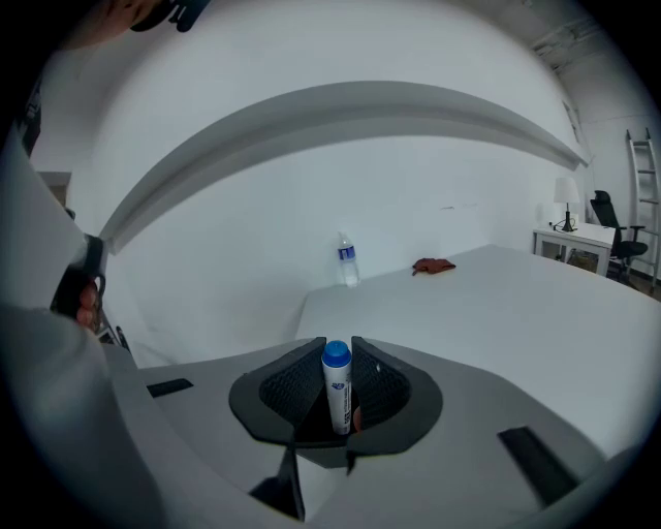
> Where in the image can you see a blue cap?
(337,354)
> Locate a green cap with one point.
I don't see a green cap.
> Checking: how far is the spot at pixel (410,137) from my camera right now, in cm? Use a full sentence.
The spot at pixel (410,137) has a depth from the camera of 49.8 centimeters.
